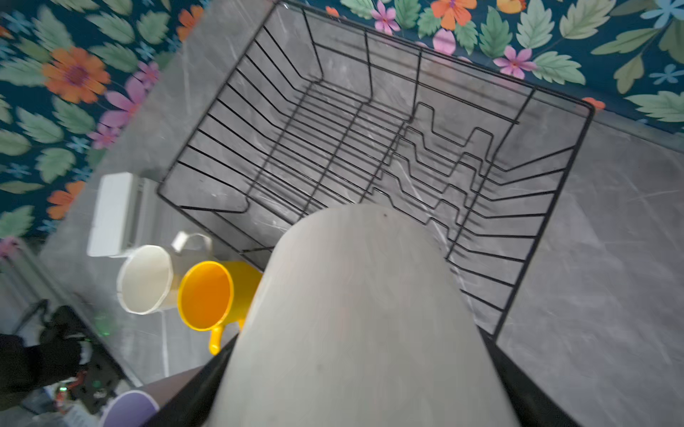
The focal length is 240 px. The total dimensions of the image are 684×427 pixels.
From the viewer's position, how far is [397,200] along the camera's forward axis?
388 mm

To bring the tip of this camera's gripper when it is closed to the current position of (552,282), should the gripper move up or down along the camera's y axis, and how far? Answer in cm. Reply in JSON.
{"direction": "down", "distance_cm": 4.8}

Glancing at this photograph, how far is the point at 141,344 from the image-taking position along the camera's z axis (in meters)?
0.418

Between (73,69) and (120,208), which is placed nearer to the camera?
(120,208)

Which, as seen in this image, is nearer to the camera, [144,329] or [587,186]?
[587,186]

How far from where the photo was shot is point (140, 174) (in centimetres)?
50.1

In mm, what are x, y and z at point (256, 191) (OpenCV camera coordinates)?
(-187, -25, 440)

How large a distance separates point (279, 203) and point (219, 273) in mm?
138

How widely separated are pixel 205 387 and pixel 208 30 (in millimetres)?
719

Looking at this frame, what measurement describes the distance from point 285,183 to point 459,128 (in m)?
0.308

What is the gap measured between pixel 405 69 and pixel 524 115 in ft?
0.693

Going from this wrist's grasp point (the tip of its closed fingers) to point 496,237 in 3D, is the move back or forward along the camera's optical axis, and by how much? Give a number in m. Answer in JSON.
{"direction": "forward", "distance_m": 0.256}

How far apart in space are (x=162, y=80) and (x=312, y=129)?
1.323ft

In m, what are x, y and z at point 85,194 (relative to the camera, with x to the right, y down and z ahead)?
(-0.592, -0.024, 0.519)

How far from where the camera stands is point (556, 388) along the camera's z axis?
0.302 m

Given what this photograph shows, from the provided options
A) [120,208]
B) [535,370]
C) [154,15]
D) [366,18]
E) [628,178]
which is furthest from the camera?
[154,15]

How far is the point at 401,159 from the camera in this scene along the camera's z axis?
40.1cm

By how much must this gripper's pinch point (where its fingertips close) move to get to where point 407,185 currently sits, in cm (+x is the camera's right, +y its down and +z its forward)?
(8.0, -8.1, 29.6)

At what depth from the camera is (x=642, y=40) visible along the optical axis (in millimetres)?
286

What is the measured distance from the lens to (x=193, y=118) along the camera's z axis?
1.660ft

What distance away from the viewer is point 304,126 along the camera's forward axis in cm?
44.8

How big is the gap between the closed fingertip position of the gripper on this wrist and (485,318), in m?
0.311

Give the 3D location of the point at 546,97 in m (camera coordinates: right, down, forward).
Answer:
(0.307, -0.167, 0.393)

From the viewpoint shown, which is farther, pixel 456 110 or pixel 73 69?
pixel 73 69

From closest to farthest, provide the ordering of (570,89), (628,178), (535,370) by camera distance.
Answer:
1. (535,370)
2. (628,178)
3. (570,89)

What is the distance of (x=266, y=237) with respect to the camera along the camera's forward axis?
41.7 cm
